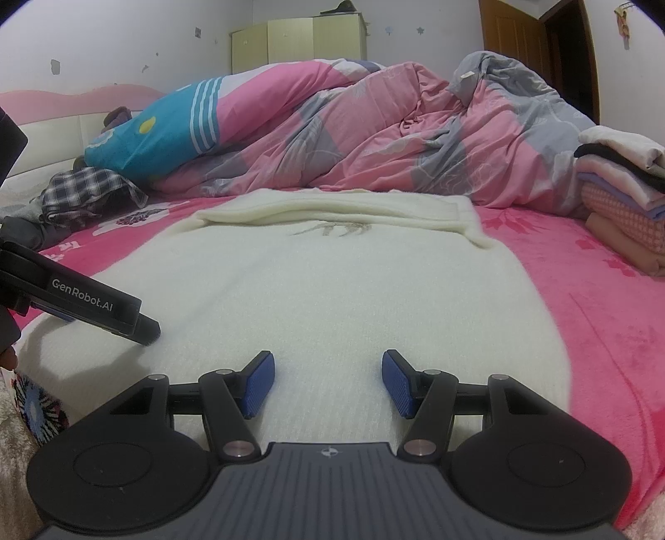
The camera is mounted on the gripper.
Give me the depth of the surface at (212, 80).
Close to 72.2cm.
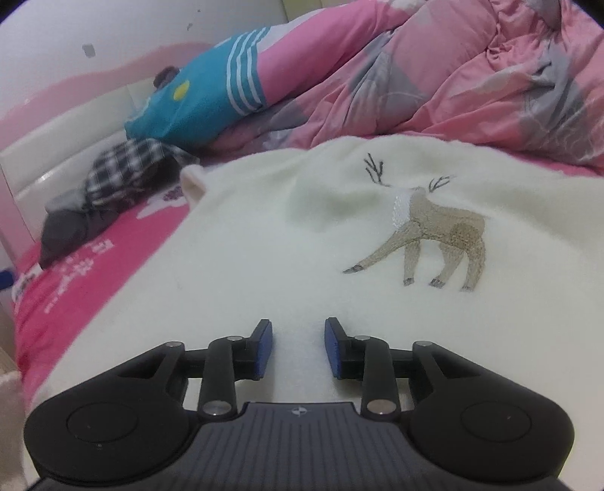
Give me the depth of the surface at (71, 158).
Close to 74.7cm.
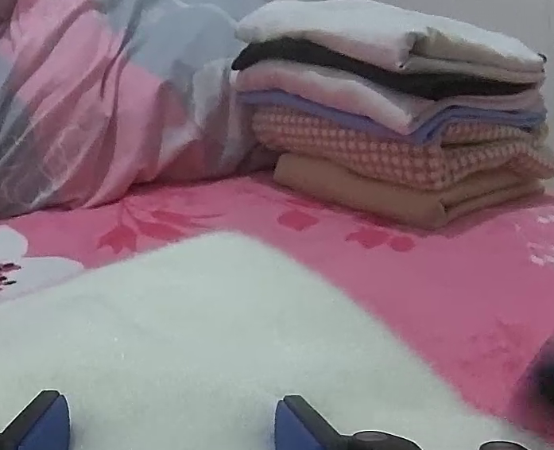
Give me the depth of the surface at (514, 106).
Close to 52.8cm.
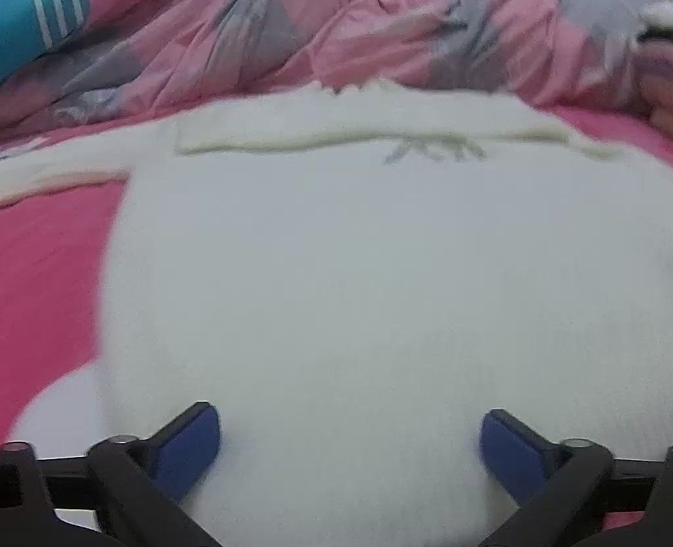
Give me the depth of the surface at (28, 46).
Close to 52.5cm.
